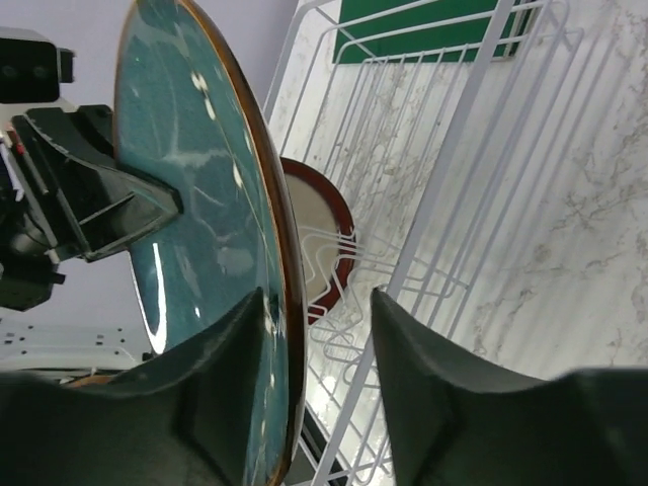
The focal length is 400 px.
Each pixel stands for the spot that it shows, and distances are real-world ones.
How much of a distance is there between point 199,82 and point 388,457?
1.135 ft

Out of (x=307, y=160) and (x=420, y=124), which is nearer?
(x=420, y=124)

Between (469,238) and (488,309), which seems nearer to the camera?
(488,309)

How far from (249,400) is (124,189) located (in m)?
0.176

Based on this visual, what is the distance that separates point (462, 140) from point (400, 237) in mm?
109

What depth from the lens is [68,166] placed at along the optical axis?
25.3 centimetres

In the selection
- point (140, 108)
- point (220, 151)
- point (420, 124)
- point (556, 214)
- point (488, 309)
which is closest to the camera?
point (220, 151)

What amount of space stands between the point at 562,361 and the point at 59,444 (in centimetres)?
28.7

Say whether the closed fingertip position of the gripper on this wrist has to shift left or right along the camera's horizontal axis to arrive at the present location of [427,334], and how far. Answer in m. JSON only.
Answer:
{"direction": "right", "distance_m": 0.028}

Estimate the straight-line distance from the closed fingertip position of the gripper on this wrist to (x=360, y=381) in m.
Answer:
0.118

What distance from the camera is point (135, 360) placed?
1.848ft

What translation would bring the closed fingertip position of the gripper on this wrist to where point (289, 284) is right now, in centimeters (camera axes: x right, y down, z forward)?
(-0.6, -1.1, -5.0)

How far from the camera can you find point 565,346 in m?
0.254

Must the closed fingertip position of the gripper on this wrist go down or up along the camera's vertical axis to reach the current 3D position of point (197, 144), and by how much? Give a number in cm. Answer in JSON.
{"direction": "up", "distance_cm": 6.7}

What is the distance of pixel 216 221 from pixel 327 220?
247 millimetres

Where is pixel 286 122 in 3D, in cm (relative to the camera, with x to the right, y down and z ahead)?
(-6.4, -21.7, 70.3)

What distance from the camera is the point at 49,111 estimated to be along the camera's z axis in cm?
25.0

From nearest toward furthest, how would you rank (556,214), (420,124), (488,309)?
(556,214) < (488,309) < (420,124)

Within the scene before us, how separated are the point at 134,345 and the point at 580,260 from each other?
56.6 cm

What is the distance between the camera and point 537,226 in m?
0.285

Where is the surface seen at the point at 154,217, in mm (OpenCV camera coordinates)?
(-99, -16, 233)

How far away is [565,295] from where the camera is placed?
10.25 inches

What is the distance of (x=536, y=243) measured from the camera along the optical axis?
28.3 cm

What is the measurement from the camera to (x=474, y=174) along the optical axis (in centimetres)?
34.1

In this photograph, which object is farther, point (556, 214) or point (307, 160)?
point (307, 160)

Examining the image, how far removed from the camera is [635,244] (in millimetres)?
233

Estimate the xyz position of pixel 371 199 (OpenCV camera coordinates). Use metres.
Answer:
(0.056, -0.050, 0.455)
